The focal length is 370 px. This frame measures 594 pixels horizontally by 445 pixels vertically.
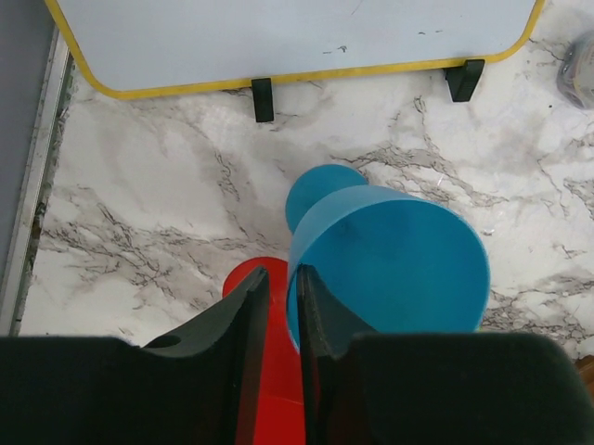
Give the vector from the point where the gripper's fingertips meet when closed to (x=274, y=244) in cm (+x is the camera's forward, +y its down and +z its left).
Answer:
(16.0, -0.4, 1.5)

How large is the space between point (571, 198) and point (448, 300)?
0.238 metres

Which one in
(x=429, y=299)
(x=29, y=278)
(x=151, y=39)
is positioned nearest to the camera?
(x=429, y=299)

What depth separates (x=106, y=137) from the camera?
0.912 ft

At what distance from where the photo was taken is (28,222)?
29.4 centimetres

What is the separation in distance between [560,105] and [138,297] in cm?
38.8

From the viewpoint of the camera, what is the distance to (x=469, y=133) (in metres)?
0.295

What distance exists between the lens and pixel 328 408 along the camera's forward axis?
5.5 centimetres

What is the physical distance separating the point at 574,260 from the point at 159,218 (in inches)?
14.67

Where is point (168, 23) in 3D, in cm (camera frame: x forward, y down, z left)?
(21.5, -12.1, 7.9)

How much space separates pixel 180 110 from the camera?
0.276 metres

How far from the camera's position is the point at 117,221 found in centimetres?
29.6

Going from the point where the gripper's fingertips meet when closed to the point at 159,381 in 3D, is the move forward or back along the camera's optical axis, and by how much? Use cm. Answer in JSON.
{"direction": "back", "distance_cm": 10.5}

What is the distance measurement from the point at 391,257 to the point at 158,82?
0.617 ft

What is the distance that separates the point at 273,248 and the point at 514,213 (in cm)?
21.3

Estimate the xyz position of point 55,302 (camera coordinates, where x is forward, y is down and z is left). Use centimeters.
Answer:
(31.1, 6.5, 21.2)

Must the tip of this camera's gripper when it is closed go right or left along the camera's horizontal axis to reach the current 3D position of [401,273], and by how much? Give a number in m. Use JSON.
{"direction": "right", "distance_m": 0.057}

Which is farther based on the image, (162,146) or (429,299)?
(162,146)

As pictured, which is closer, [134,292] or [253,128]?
[253,128]

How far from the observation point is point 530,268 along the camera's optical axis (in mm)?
331

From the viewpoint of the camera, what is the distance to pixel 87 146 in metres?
0.279

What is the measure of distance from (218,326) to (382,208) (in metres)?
0.122

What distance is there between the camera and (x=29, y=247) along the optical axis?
11.80 inches

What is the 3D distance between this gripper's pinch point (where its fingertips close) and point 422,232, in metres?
0.072

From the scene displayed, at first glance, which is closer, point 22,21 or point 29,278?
point 22,21

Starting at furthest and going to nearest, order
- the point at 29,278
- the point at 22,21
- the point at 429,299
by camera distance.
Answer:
the point at 29,278
the point at 22,21
the point at 429,299

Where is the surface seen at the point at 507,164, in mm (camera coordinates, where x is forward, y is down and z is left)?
(304, -53, -174)
